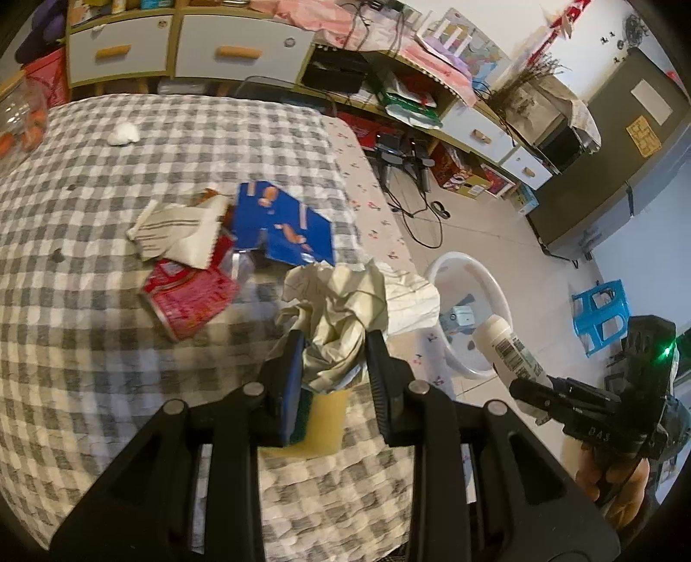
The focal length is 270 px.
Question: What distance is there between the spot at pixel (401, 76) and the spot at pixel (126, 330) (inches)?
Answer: about 42.1 in

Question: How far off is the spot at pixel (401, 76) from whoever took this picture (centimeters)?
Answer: about 77.1 cm

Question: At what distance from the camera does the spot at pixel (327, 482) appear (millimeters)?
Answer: about 158 mm

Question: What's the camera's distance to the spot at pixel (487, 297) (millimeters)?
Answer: about 390 mm

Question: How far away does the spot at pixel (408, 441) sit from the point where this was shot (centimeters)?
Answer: about 6.2 cm

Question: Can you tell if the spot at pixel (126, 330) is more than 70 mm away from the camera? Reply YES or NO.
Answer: YES

